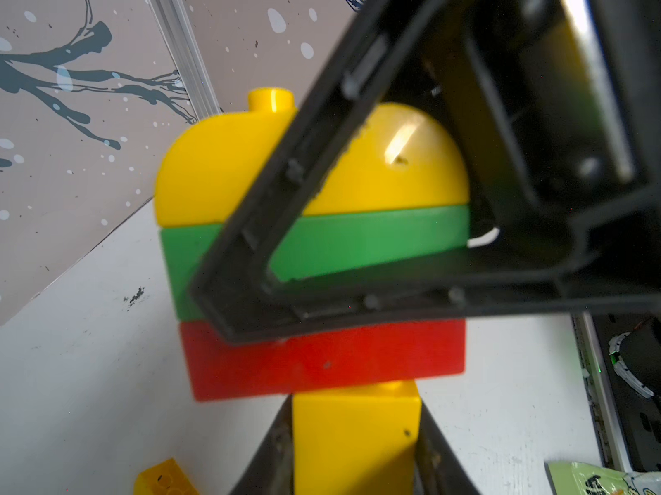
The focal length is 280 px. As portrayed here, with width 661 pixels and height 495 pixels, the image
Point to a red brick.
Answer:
(322, 359)

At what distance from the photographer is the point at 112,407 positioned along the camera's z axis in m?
0.322

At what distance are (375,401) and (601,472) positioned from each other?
12.29 inches

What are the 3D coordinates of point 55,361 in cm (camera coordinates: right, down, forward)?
(-32.9, 12.8, 36.4)

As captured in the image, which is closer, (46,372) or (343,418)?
(343,418)

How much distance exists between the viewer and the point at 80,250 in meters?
0.499

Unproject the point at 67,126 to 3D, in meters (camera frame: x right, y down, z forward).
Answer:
(-0.398, -0.173, 0.453)

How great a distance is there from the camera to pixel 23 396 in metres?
0.341

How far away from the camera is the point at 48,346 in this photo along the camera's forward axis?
14.94 inches

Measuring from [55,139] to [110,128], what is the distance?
80mm

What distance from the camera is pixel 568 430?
0.849 feet

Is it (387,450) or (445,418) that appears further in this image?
(445,418)

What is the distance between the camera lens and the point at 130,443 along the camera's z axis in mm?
297

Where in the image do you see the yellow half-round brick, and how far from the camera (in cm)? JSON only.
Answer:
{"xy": [214, 172], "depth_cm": 5.0}

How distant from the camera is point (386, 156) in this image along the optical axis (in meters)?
0.054

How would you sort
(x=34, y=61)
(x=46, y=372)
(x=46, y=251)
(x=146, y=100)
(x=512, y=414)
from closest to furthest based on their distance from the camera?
1. (x=512, y=414)
2. (x=46, y=372)
3. (x=34, y=61)
4. (x=46, y=251)
5. (x=146, y=100)

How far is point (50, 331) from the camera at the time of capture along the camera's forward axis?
394mm

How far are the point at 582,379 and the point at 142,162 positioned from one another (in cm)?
75.2

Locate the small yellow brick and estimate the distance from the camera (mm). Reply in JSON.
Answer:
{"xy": [357, 450], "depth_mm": 72}

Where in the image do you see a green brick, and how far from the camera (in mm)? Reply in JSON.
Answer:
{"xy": [365, 240], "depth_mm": 57}

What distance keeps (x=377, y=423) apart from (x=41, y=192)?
586 mm
